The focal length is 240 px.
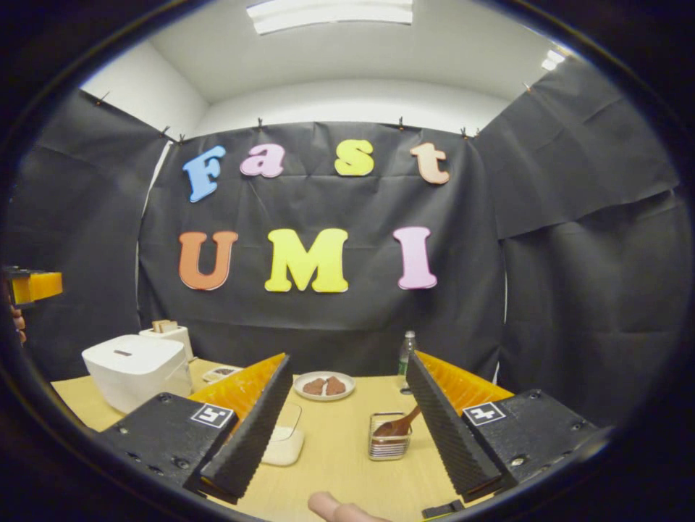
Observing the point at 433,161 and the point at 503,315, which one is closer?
the point at 503,315

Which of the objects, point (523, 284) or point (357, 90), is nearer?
point (523, 284)

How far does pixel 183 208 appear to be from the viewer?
943mm

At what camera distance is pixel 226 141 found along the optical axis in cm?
102.6

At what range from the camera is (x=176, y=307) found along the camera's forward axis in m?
0.840

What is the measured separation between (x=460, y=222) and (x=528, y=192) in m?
0.384

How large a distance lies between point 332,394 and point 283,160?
114.3 centimetres

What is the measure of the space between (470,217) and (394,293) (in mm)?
559

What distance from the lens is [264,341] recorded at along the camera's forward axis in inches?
34.43

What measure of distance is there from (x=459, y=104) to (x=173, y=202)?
2023 millimetres

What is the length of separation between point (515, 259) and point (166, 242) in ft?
5.446

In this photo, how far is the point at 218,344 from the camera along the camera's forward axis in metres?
0.846

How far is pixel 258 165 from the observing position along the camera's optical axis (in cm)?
101.1

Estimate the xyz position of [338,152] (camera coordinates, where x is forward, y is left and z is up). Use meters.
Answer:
(1.043, 0.043, 0.610)

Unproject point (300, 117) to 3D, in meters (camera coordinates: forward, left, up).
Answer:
(1.105, 0.274, 0.963)

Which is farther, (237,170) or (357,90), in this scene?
(357,90)

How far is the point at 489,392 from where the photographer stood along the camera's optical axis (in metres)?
0.080

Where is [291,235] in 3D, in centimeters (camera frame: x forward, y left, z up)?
(97.4, 24.0, 12.6)

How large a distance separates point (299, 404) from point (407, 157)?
4.104 ft

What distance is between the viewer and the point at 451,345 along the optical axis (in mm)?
896

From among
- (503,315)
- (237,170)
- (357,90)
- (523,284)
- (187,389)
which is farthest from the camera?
(357,90)

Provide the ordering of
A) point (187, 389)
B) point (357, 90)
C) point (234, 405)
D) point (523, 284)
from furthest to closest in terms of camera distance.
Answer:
point (357, 90)
point (523, 284)
point (187, 389)
point (234, 405)

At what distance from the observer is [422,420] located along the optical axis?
0.422 meters
